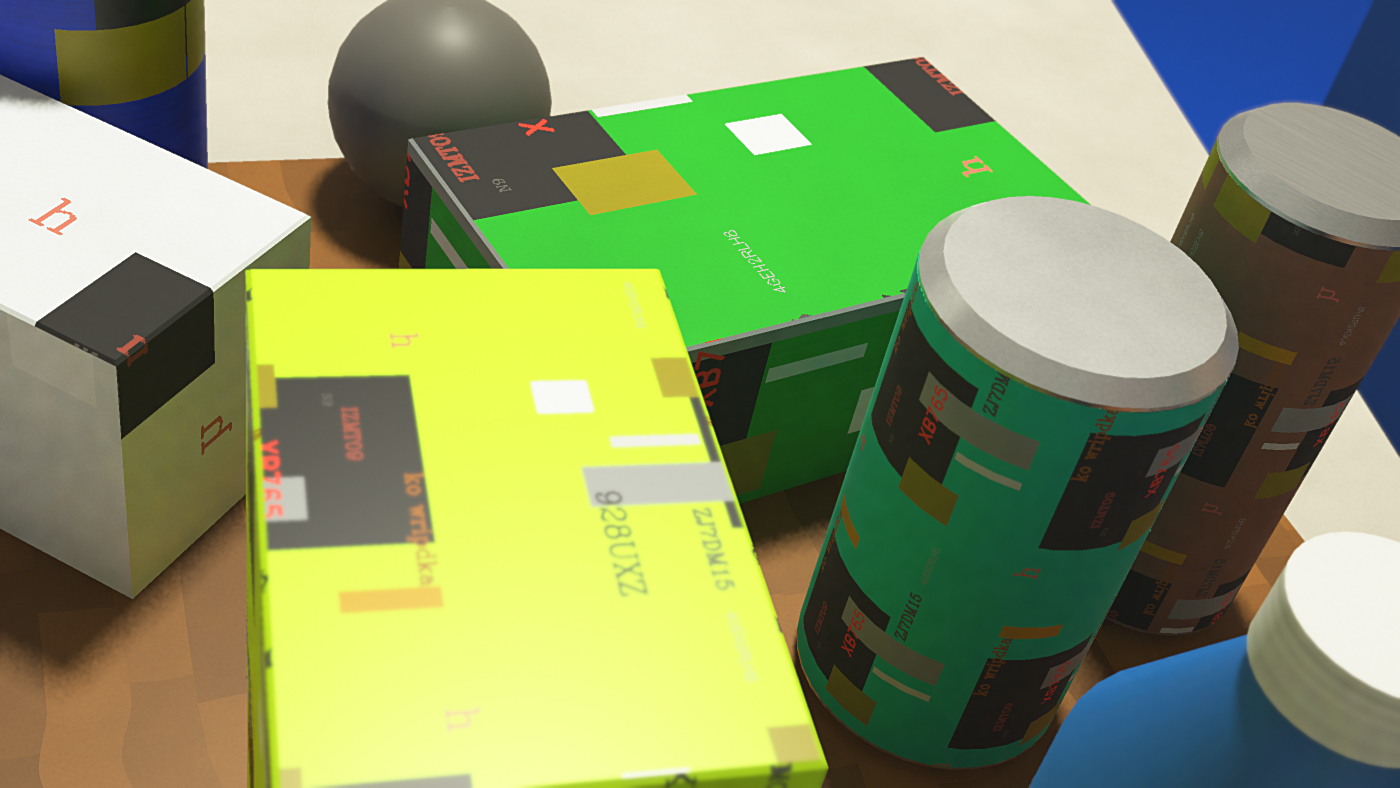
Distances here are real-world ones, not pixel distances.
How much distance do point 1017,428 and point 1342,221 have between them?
0.090 m

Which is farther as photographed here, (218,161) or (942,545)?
(218,161)

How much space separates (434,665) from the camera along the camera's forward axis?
0.195 metres

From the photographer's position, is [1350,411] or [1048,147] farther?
[1048,147]

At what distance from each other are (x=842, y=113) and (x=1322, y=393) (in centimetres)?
16.5

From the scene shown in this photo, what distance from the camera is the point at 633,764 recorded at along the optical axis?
189mm

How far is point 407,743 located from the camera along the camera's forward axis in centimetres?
18.6

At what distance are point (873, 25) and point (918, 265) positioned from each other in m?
0.352

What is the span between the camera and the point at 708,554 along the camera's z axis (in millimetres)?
216

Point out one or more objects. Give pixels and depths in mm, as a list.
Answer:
- can (1303, 341): 361 mm

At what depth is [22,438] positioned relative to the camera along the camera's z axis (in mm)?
363

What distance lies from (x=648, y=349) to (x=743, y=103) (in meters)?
0.239

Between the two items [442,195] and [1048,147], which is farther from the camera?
[1048,147]

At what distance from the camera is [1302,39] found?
9.109 ft

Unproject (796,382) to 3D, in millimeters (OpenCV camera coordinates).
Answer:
(24, -3, 416)

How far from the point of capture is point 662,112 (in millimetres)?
460

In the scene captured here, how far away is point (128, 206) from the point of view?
371mm

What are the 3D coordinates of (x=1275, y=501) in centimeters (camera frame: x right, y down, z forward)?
(13.9, 2.6, 39.8)
